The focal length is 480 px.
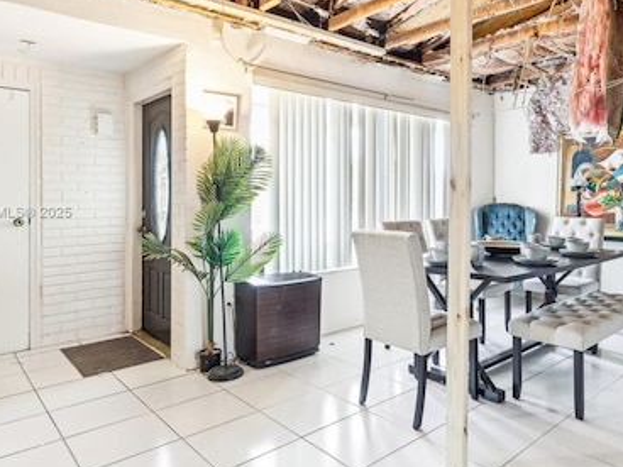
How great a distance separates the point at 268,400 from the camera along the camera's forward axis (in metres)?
3.09

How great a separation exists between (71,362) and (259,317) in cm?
148

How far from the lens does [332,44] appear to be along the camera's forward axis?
4.05 metres

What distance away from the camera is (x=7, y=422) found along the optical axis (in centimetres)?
304

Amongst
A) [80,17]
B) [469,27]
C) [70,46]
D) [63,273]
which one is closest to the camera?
[469,27]

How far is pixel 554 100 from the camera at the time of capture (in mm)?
4114

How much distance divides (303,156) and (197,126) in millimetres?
972

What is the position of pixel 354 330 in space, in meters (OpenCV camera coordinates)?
(0.44, 0.90, 4.50)

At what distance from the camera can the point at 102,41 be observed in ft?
11.7

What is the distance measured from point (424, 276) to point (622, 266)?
132 inches

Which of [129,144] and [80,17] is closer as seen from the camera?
[80,17]

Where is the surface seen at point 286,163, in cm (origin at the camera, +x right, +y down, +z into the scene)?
(-18, -61, 412)

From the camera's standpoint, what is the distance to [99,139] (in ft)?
14.8

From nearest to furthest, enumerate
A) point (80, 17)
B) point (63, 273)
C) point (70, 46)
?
point (80, 17) → point (70, 46) → point (63, 273)

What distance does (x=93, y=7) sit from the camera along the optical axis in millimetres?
3201

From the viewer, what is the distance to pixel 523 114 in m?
5.41

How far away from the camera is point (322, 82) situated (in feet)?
13.7

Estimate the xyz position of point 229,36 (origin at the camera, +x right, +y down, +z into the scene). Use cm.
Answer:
(-58, -149, 368)

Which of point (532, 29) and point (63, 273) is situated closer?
point (532, 29)

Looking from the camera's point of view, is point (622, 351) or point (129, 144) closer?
point (622, 351)

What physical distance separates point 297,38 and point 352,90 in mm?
734

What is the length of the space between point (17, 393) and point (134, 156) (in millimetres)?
2061

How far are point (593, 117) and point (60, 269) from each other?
4191 millimetres
